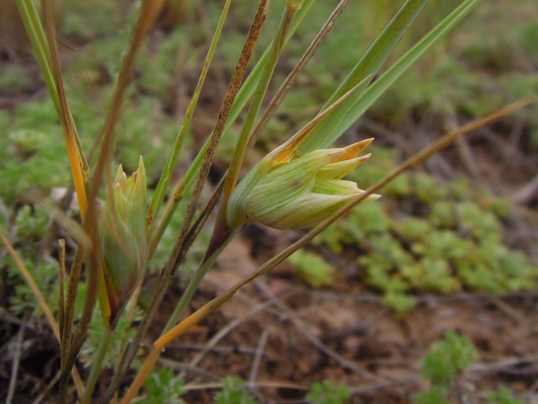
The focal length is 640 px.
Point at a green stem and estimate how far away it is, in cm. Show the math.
Location: (195, 285)
Endpoints: (162, 333), (238, 229)
Span in pixels = sqrt((238 - 162)^2 + (333 - 229)^2) = 129 px
Real span ≈ 2.2 cm
Distance from the camera = focal length * real span / span in pixels = 640 * 2.2 / 129 = 10.9 cm
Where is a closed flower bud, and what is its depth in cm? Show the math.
Location: (124, 236)
Endpoints: (112, 318), (140, 157)
Span in pixels = sqrt((140 - 112)^2 + (318 - 157)^2) = 163 px
Real span ≈ 2.6 cm
Distance from the camera = focal length * real span / span in pixels = 640 * 2.6 / 163 = 10.2 cm
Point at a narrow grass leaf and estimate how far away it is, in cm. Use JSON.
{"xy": [193, 102], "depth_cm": 10.3}
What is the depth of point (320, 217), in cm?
9.8
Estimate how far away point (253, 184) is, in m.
0.101
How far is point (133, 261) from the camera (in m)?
0.101
